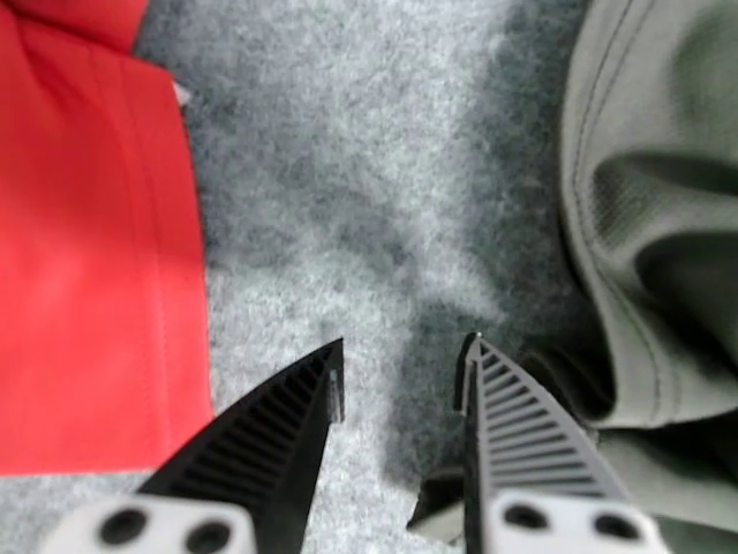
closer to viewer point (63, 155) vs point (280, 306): Point (63, 155)
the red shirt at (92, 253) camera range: 0.132 m
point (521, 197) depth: 0.135 m
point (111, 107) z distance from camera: 0.122 m
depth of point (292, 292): 0.142 m
